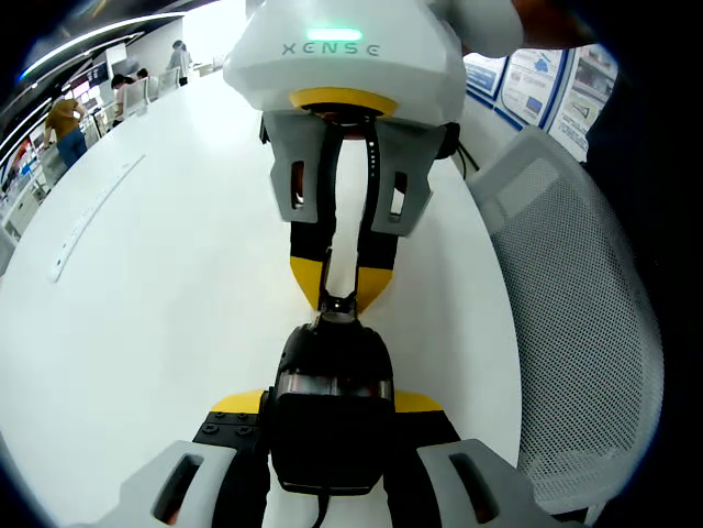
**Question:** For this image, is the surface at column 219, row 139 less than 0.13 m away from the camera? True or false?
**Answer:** False.

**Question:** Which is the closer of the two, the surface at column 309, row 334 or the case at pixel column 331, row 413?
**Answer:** case at pixel column 331, row 413

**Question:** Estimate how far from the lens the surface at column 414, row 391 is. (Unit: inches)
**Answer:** 5.8

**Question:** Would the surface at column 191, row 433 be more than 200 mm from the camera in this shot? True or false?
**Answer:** False.

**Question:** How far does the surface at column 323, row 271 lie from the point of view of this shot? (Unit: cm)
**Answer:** 14.5

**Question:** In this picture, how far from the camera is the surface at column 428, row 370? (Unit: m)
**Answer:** 0.155

